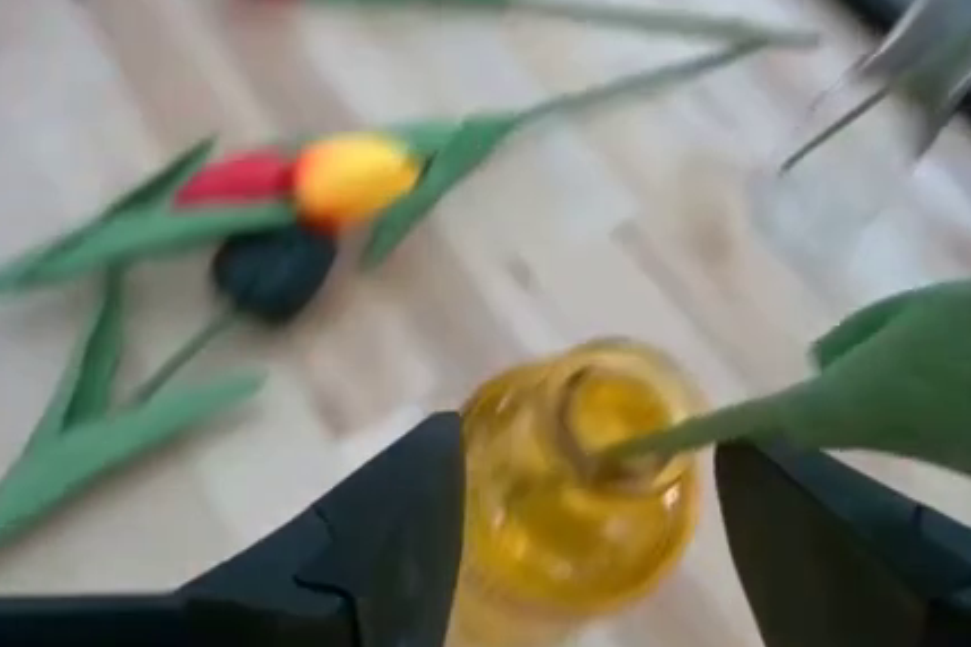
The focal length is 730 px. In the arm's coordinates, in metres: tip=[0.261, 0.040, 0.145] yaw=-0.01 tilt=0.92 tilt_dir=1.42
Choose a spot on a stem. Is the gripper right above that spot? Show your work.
Stem: at (695, 435)
Going straight down, the gripper lands at: (529, 533)
Gap right in the image ≈ 0.014 m
Gap up in the image ≈ 0.000 m
Image right, in the arm's axes = (cos(yaw), sin(yaw)) = (cos(-0.01), sin(-0.01)) = (1.000, -0.010)
Image up, in the arm's axes = (-sin(yaw), cos(yaw)) = (0.010, 1.000)
Move = gap right × image right + gap up × image up = 0.014 × (1.000, -0.010) + 0.000 × (0.010, 1.000) = (0.014, 0.000) m
Goal = tip + move = (0.261, 0.040) + (0.014, 0.000) = (0.275, 0.040) m
Distance to move = √(0.014² + 0.000²) = 0.014 m
Lined up (within 0.02 m)? 0.014 < 0.02, so yes
